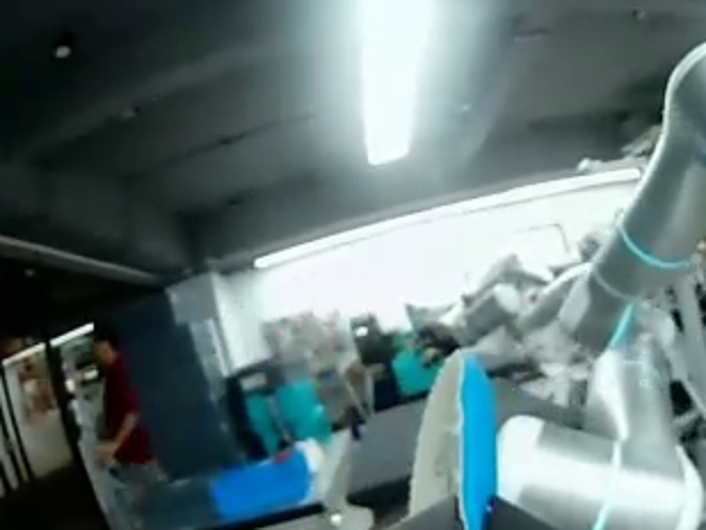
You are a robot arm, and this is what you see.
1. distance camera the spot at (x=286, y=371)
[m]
Estimated at 1.99 m.
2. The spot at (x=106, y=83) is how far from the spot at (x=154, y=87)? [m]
Roughly 0.36 m.
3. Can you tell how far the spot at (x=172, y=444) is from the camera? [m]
The depth is 1.77 m.
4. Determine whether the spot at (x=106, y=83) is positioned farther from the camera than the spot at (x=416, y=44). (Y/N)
Y
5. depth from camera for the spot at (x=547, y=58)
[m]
Maybe 3.70 m.
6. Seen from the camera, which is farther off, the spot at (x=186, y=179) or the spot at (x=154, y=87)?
That's the spot at (x=186, y=179).
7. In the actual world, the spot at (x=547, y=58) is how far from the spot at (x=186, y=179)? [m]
About 3.74 m apart.
